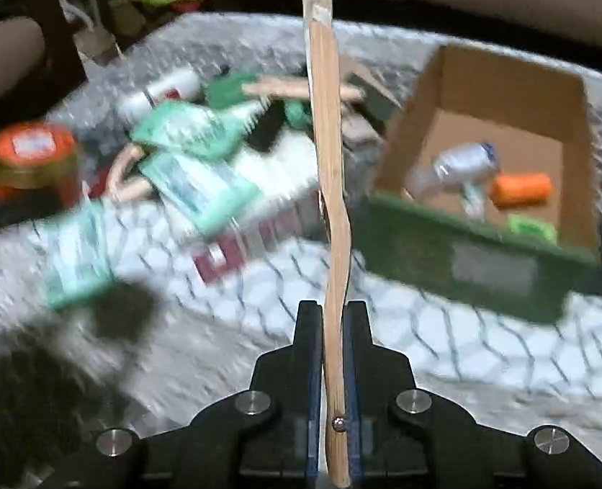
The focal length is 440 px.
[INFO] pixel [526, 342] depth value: 307mm
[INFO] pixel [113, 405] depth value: 302mm
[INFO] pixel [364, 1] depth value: 1053mm
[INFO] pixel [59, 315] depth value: 355mm
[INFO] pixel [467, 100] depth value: 466mm
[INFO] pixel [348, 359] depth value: 102mm
